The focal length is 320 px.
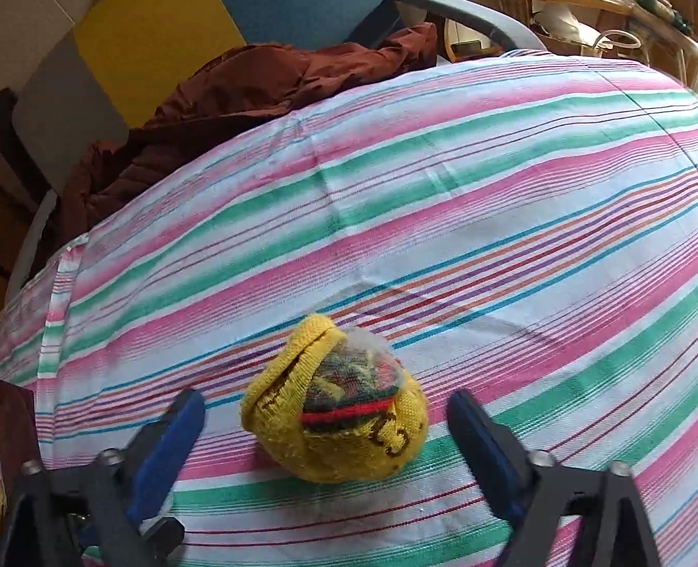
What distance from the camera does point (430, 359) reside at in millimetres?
136

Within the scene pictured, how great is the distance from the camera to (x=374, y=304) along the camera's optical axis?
155 mm

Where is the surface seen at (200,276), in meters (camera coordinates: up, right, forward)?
(0.006, -0.098, 0.194)

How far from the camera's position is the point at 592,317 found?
0.120 m

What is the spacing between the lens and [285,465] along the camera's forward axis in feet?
0.336

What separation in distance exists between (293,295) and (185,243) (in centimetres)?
10.8

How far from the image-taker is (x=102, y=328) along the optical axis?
201 mm

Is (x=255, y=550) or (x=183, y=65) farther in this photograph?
(x=183, y=65)

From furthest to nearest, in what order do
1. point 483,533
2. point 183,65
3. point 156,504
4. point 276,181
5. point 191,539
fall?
point 183,65
point 276,181
point 191,539
point 483,533
point 156,504

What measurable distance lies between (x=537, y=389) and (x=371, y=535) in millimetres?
95

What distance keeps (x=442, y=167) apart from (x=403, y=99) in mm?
89

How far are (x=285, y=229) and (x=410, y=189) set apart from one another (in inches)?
3.13

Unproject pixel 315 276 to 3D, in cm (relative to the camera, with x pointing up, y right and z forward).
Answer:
(0.4, -1.8, 17.1)

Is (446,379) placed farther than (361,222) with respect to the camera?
No

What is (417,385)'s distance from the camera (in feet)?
0.330

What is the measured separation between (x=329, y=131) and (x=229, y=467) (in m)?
0.234

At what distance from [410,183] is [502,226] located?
61mm

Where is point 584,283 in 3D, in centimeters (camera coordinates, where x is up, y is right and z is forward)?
(0.2, 11.9, 12.8)

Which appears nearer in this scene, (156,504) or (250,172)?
(156,504)

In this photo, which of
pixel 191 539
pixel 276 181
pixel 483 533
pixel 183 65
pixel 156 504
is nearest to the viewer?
pixel 156 504

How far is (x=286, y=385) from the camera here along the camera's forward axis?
10.5 centimetres

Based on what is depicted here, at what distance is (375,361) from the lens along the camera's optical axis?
99 mm

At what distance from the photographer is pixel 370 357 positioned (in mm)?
100
